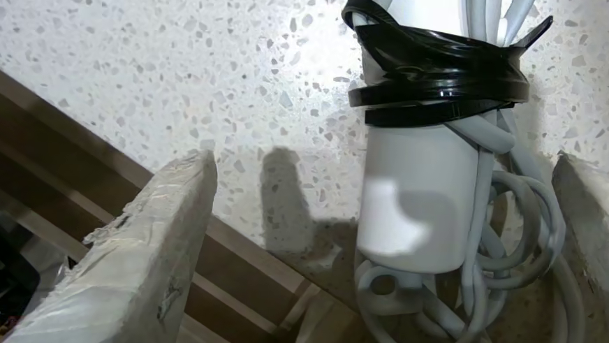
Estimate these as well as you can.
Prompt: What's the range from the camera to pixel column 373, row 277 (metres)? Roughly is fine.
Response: Estimated at 0.14 metres.

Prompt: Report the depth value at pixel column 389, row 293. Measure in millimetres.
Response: The camera is 147 millimetres from pixel column 389, row 293.

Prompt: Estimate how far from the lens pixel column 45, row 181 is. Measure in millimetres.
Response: The depth is 748 millimetres.

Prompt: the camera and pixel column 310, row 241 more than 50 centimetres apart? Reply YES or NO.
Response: NO.

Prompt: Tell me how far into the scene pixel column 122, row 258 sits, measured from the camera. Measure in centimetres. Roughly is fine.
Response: 9 centimetres from the camera.

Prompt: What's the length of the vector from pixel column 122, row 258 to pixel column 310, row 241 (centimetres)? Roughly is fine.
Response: They're about 11 centimetres apart.

